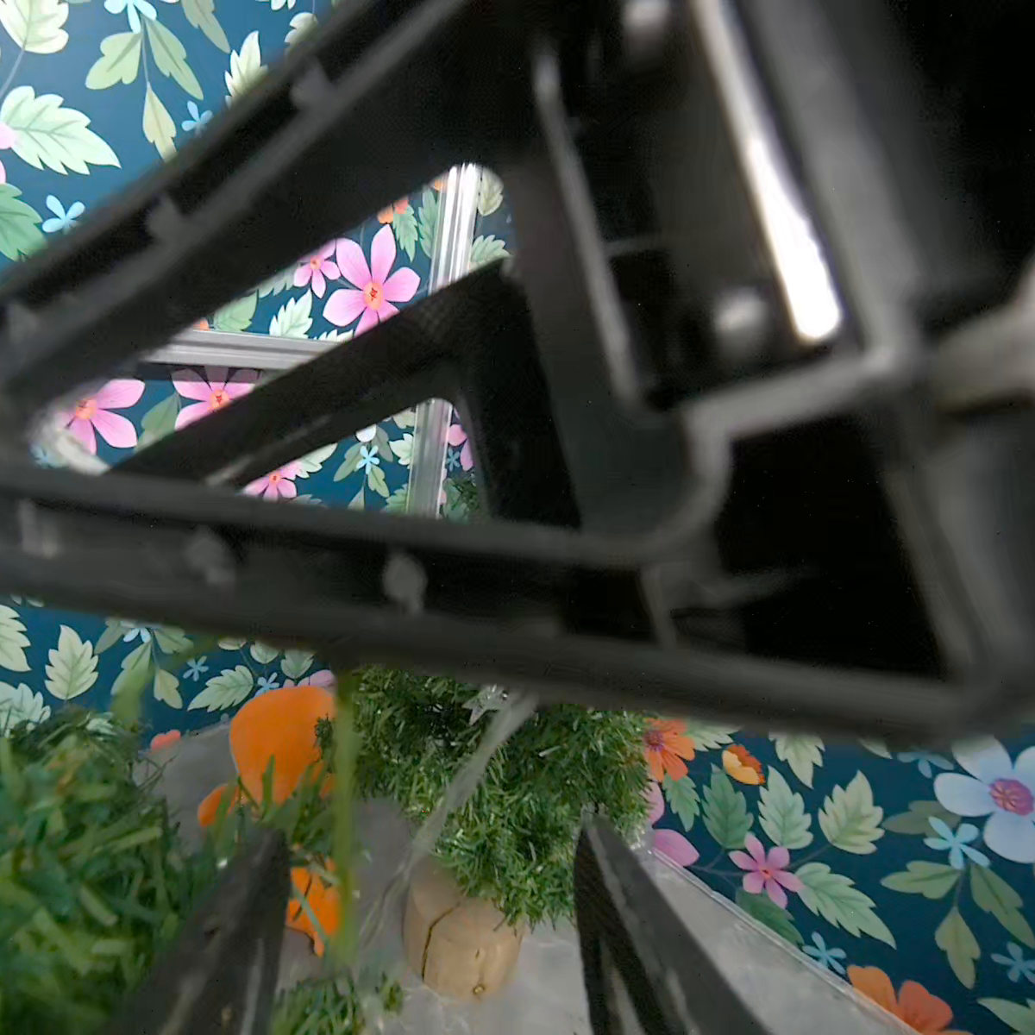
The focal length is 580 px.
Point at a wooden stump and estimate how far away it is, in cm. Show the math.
Location: (461, 936)
Edge pixels: (406, 905), (508, 979)
Span in the image = sqrt((508 - 406)^2 + (979 - 905)^2) = 126 px
Actual span: about 9.1 cm
Depth = focal length * actual span / span in the image = 580 * 9.1 / 126 = 41.9 cm
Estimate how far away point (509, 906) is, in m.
0.323
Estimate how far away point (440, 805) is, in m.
0.318
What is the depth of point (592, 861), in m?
0.086
